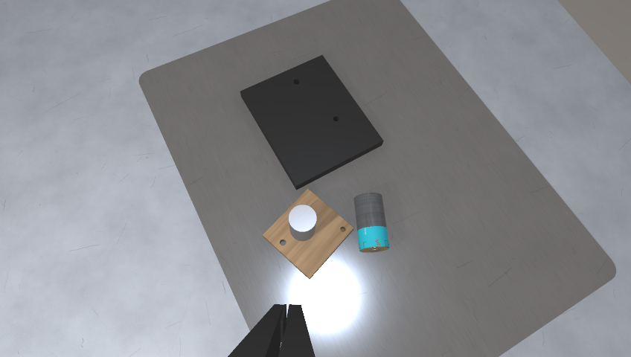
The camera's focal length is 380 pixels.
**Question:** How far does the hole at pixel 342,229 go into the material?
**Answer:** 0.8 cm

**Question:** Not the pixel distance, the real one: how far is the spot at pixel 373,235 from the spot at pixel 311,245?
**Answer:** 7.0 cm

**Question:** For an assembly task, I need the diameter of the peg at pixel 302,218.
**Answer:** 2.9 cm

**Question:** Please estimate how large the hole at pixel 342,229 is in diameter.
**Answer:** 0.6 cm

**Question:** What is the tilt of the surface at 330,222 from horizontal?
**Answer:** 0°

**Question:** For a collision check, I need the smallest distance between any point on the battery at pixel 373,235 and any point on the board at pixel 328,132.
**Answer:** 4.7 cm

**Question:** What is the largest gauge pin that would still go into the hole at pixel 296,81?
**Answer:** 0.8 cm

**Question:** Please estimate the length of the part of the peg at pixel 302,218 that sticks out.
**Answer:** 4.3 cm

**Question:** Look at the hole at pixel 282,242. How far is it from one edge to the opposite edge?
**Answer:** 0.7 cm

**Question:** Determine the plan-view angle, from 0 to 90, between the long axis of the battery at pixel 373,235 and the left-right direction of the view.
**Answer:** 86°

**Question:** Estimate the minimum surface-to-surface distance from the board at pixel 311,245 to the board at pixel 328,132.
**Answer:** 0.7 cm

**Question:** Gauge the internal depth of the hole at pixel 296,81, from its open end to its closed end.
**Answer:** 1.0 cm

